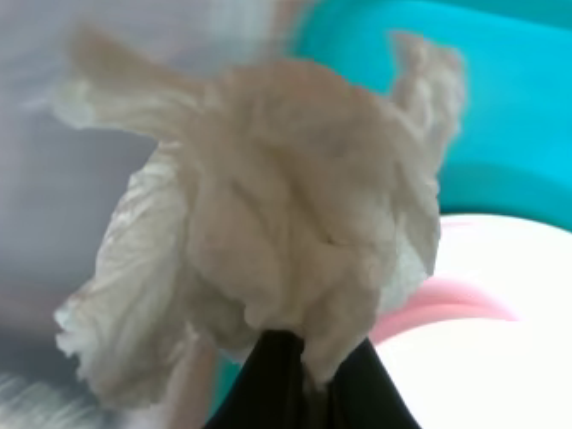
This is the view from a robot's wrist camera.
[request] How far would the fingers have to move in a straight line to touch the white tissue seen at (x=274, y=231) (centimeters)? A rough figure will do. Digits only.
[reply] 2
